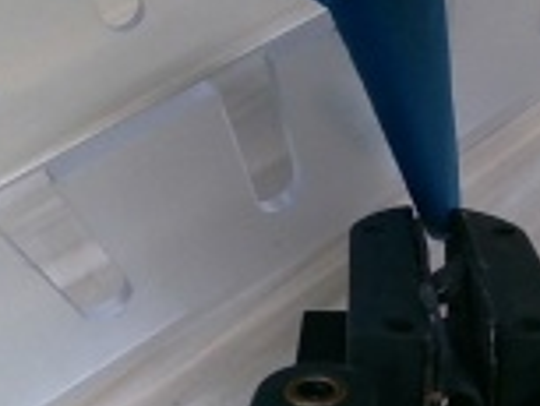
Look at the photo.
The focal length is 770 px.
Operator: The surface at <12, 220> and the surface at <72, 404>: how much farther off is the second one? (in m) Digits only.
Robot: 0.051
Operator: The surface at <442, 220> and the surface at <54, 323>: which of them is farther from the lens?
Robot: surface at <54, 323>
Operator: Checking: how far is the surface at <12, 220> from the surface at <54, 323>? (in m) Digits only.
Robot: 0.030
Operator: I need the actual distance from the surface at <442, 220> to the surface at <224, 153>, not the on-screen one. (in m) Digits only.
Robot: 0.041
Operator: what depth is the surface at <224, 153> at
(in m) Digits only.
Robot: 0.137
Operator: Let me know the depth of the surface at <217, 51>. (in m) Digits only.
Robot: 0.212
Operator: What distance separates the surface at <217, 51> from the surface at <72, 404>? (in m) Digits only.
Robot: 0.098
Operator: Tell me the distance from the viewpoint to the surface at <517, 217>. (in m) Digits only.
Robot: 0.182
